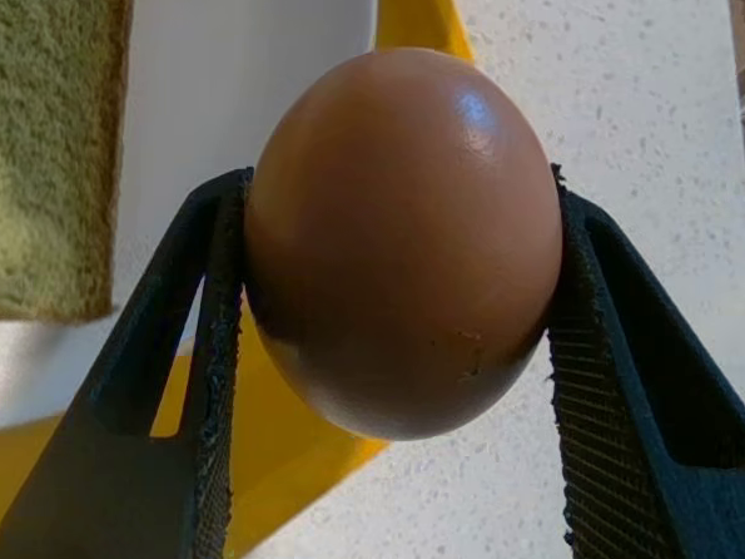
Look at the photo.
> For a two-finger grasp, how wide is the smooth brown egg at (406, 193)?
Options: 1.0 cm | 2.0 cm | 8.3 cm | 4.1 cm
4.1 cm
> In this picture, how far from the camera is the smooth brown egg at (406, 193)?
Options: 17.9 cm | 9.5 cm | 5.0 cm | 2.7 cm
9.5 cm
